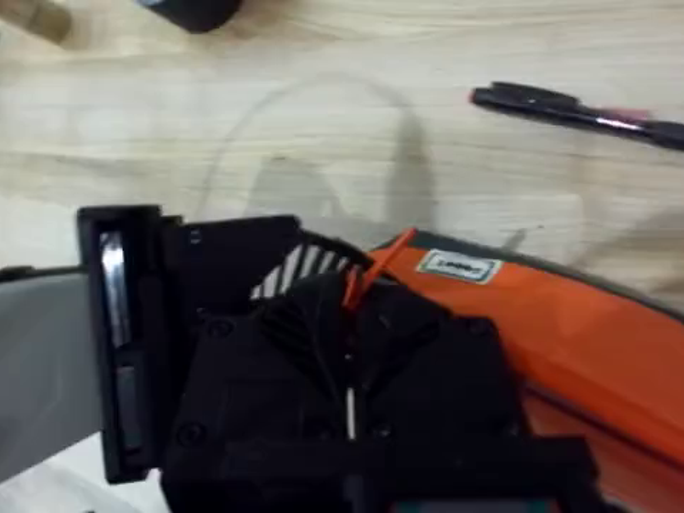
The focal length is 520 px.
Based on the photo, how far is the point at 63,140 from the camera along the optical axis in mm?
493

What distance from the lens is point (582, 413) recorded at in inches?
7.45

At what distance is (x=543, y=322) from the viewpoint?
20.7 centimetres

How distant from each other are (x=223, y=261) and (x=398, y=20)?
212 millimetres

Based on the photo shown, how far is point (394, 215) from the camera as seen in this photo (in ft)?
1.04

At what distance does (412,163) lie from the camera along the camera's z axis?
12.38 inches

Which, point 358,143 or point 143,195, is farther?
point 143,195

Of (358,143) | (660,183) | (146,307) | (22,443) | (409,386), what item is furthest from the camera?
(358,143)

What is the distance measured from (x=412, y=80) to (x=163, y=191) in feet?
0.73

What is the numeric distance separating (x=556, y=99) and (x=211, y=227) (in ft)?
0.62

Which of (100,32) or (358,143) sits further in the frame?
(100,32)

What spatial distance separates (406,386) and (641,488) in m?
0.11

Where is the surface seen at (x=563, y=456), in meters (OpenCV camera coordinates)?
(0.043, 0.039, 0.100)

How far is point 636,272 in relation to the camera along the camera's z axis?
25.2 cm

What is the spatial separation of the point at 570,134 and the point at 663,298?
0.306 ft

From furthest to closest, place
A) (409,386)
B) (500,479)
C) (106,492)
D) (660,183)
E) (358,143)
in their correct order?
1. (106,492)
2. (358,143)
3. (660,183)
4. (409,386)
5. (500,479)

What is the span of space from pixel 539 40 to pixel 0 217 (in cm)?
53.3

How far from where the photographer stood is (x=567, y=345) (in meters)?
0.20

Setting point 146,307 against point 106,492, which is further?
point 106,492

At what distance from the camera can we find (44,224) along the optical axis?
0.50 meters

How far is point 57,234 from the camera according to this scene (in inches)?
19.23

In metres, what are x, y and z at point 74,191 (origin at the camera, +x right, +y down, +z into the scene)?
(-0.245, -0.060, 0.479)

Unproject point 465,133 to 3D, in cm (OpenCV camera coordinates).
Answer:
(7.1, -7.1, 29.9)
